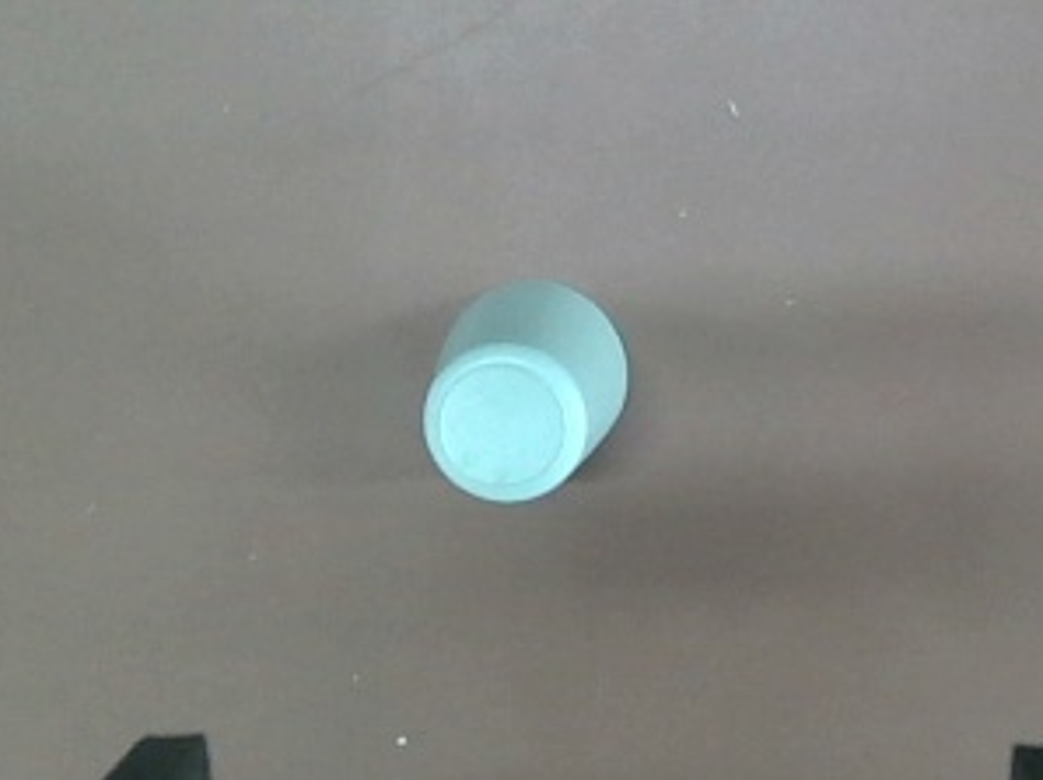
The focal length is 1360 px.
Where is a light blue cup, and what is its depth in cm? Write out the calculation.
Location: (533, 376)
Edges: (441, 351), (603, 432)
Span in pixels = √((603 − 441)² + (432 − 351)²) = 181 px
Physical span ≈ 6.4 cm
Depth = focal length × physical span ÷ span in pixels = 1360 × 6.4 ÷ 181 = 48.1 cm
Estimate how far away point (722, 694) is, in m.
0.565
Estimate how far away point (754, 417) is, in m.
0.547
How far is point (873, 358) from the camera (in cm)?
54.4
